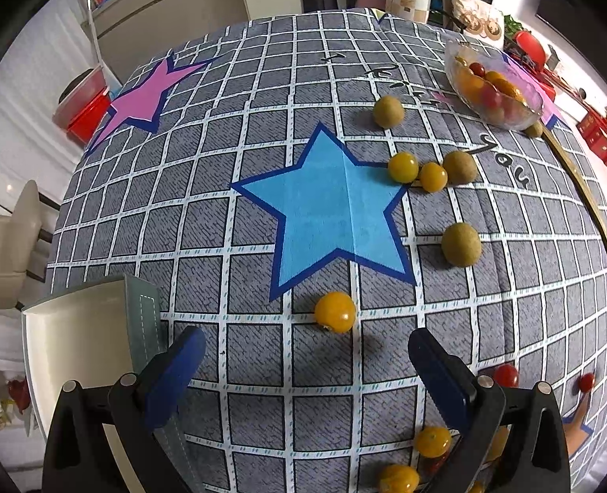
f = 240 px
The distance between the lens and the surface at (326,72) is 8.2 inches.
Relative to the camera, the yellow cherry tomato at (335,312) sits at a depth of 4.6 inches.
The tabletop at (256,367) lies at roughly 5.0 inches from the camera.
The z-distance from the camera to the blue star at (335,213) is 6.1 inches.
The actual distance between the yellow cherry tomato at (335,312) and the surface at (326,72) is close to 9.3 inches.
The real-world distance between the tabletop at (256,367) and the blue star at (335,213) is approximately 4.2 inches.
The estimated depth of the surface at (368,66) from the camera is 8.2 inches.
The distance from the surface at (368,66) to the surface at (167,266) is 10.9 inches.
